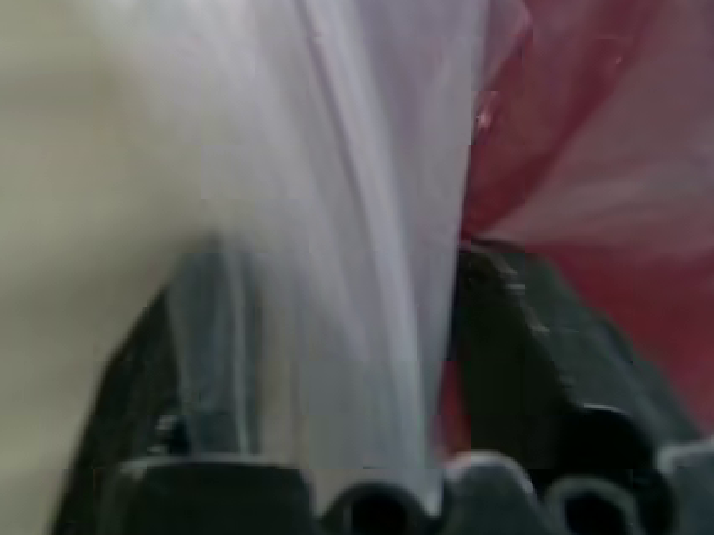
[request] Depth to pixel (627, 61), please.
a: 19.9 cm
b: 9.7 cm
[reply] b
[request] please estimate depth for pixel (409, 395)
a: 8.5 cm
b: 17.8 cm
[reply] a
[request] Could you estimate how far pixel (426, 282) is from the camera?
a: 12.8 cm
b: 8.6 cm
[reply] b
